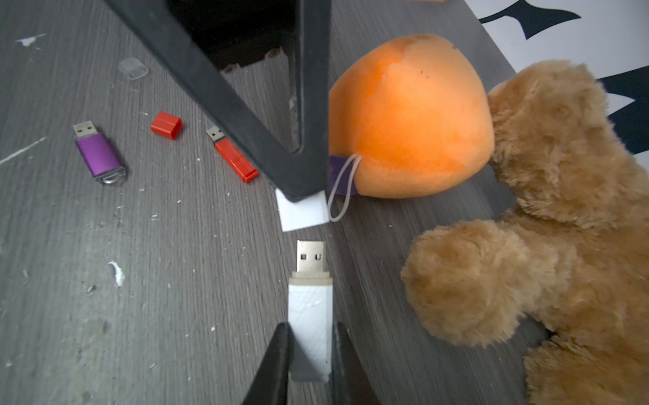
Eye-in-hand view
How far must I push the gripper forward so the fingertips line up with the teddy bear at <555, 263> (cm)?
about 4.4 cm
sideways move needed to align with the teddy bear at <555, 263> (cm)?
14.4 cm right
